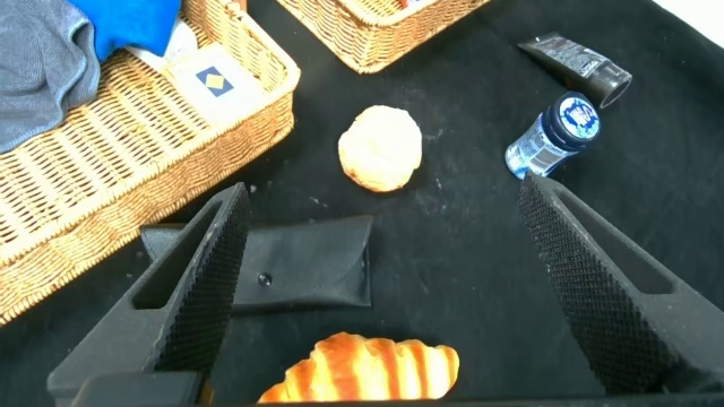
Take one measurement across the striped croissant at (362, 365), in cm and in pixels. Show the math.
True size: about 12.3 cm
Endpoints: (291, 367), (459, 364)
Size in pixels = sqrt((459 - 291)^2 + (367 - 364)^2) = 168 px
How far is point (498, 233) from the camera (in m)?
0.351
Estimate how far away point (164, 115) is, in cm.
32.8
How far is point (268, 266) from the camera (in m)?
0.264
